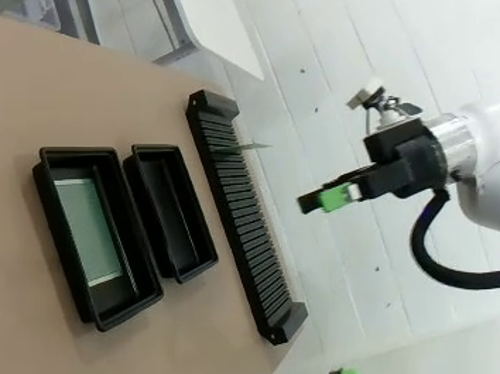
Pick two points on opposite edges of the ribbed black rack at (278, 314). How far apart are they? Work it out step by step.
True size ≈ 46.7 cm
Opposite edges: (204, 91), (289, 339)
Apparent size = sqrt((289 - 204)^2 + (339 - 91)^2) = 262 px
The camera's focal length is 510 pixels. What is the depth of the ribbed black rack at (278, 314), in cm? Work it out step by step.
Depth = focal length * true size / apparent size = 510 * 46.7 / 262 = 90.9 cm
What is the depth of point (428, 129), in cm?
56.1
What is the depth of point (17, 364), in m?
0.41
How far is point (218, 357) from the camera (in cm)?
73.2
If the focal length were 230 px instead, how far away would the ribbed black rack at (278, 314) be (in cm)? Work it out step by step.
Depth = focal length * true size / apparent size = 230 * 46.7 / 262 = 41.0 cm
